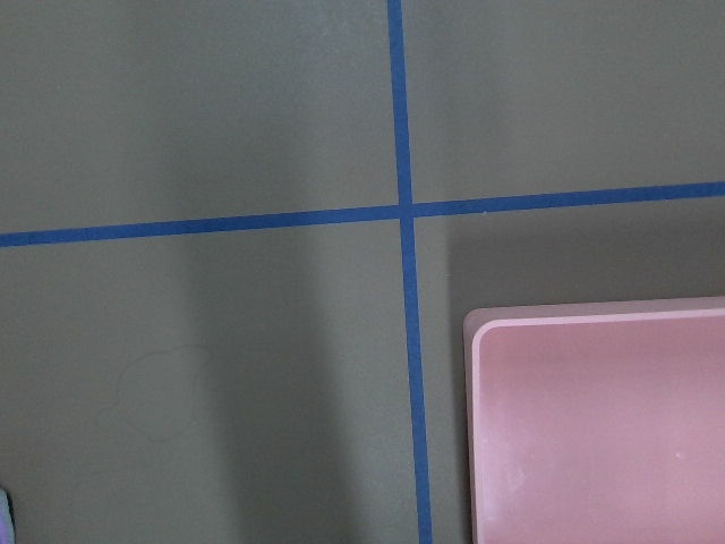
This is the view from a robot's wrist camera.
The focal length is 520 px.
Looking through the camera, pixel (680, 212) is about 374 mm away.
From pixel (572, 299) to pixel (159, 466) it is 338 mm.
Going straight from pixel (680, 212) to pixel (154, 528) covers 462 mm.
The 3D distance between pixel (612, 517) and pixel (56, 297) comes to 452 mm.
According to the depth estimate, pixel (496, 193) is 380 mm from the camera.
